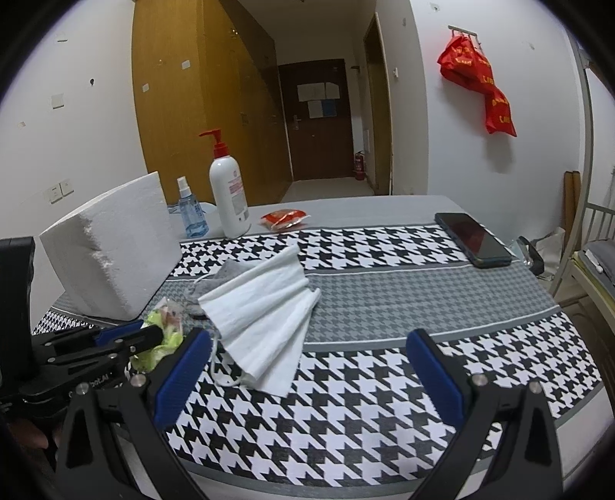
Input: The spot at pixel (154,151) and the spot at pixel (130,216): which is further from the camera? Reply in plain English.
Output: The farther one is the spot at pixel (154,151).
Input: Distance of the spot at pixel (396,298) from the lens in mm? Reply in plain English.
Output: Approximately 238 mm.
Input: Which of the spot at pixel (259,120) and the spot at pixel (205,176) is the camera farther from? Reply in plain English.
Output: The spot at pixel (259,120), it's more distant.
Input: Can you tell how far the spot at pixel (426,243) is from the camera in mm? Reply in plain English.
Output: Approximately 324 mm.
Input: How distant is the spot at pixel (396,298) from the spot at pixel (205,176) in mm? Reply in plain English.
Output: roughly 1487 mm
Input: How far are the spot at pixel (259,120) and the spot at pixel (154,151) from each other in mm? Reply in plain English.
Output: roughly 1255 mm
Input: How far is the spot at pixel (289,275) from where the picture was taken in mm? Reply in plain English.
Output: The depth is 234 mm.
